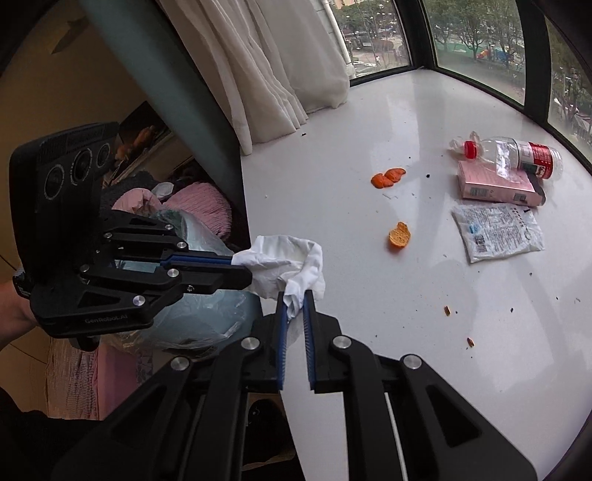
From the viewpoint of this shot, is the spot at [169, 94] under 0.2 metres away? Yes or no?
=> no
From the viewpoint of this shot, is the spot at [445, 272] under 0.39 metres away? Yes or no?
=> yes
From the viewpoint of this shot, is the spot at [344, 169] under 0.29 metres away? Yes or no?
=> no
From the viewpoint of this shot, is the spot at [380, 320] under 0.4 metres away? Yes or no?
=> yes
From the viewpoint of this shot, is the spot at [347, 374] under 0.094 metres away? Yes or no?
=> yes
From the viewpoint of this shot, is the spot at [401, 131] under 0.26 metres away? Yes or no?
=> no
Find the distance between the spot at [204, 107] and the camera. Report lengths in meters. Digits only.
=> 0.514
Judging from the image, how far is the spot at [347, 374] from the spot at [169, 94]? Report lengths in meters. Digits only.
=> 0.659
